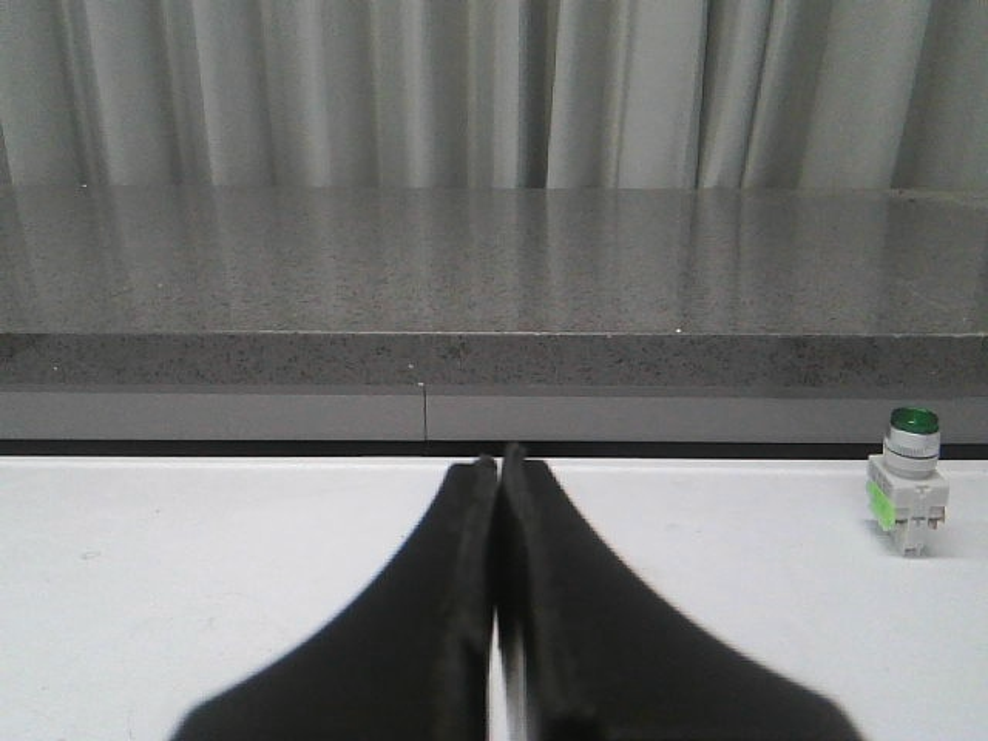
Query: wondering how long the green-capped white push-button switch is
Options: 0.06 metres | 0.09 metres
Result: 0.09 metres
